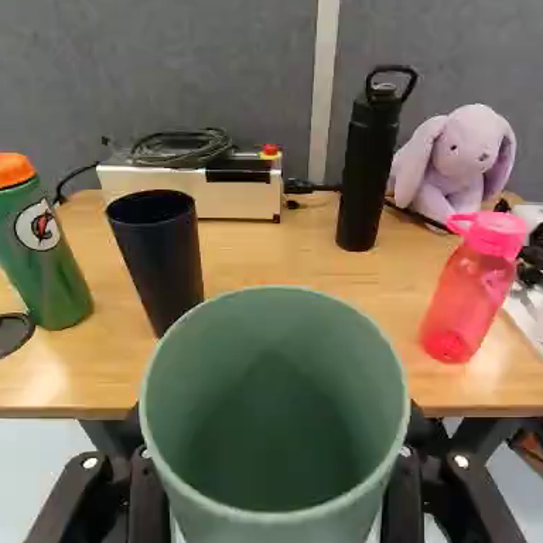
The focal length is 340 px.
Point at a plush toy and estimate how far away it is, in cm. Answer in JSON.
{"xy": [456, 163], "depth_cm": 58.6}
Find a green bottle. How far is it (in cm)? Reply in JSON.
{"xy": [6, 200], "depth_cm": 33.6}
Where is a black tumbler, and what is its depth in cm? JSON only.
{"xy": [150, 228], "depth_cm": 32.0}
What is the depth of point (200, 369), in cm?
12.6
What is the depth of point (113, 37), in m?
0.67
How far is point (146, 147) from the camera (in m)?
0.68
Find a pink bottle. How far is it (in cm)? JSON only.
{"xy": [481, 269], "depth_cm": 32.9}
